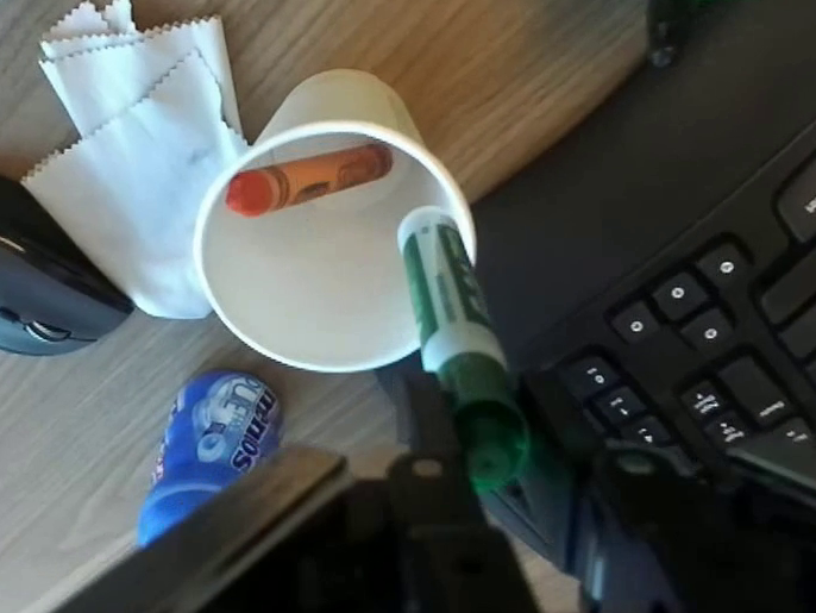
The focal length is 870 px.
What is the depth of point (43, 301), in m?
0.373
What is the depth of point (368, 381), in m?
0.432
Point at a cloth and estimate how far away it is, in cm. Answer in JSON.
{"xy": [142, 82], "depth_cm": 34.3}
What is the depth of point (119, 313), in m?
0.395
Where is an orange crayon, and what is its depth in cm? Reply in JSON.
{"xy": [274, 186], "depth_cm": 26.8}
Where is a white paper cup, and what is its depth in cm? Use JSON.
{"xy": [301, 269], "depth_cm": 30.5}
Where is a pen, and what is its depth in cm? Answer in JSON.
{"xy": [676, 17], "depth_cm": 22.4}
